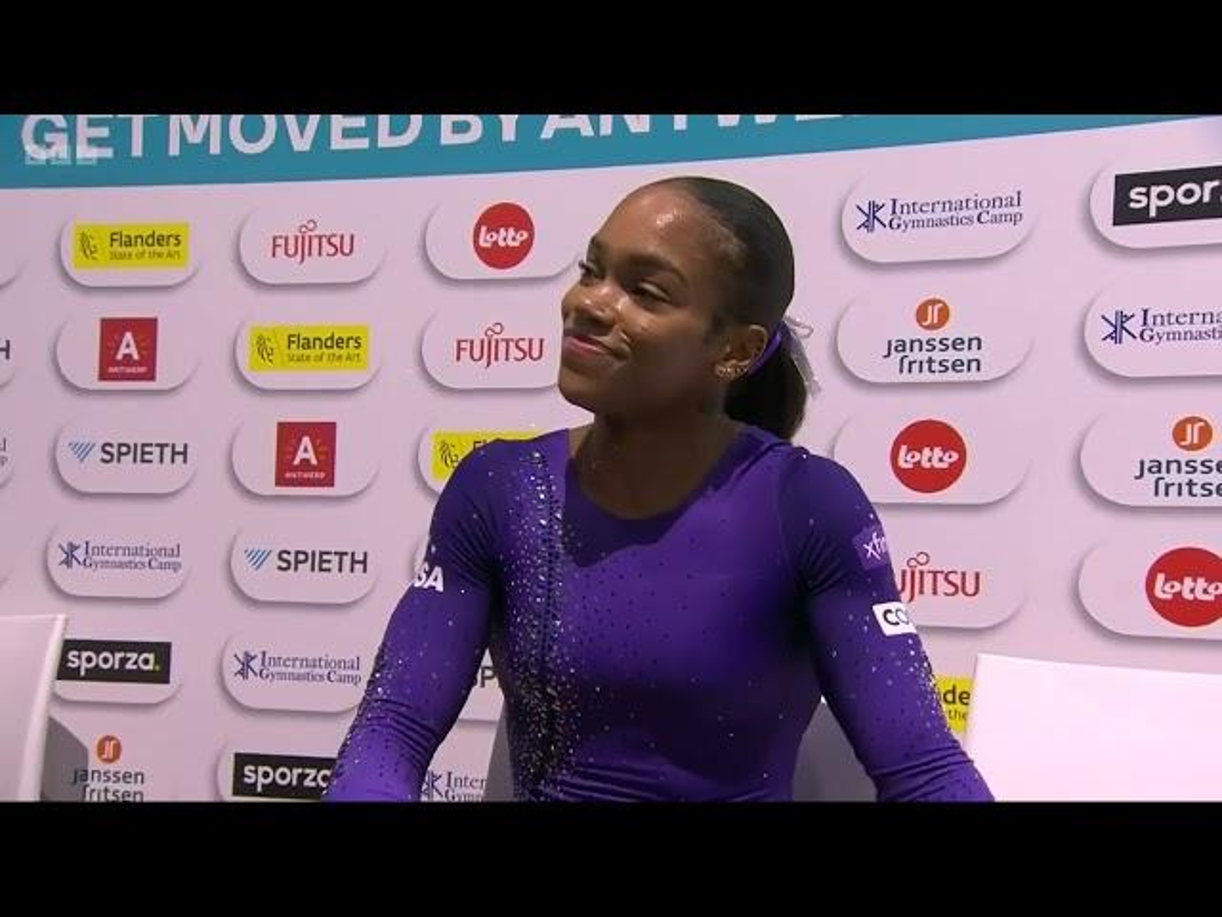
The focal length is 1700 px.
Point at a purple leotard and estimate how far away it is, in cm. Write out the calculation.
Position in the image: (653, 639)
Endpoints: (384, 639), (917, 639)
Apparent size = 917 - 384 = 533 px
Physical size ≈ 43.0 cm
Depth = focal length × physical size / apparent size = 1700 × 43.0 / 533 = 137.1 cm
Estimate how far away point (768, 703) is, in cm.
137.9
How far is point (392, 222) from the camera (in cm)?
188.7
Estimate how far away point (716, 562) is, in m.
1.362
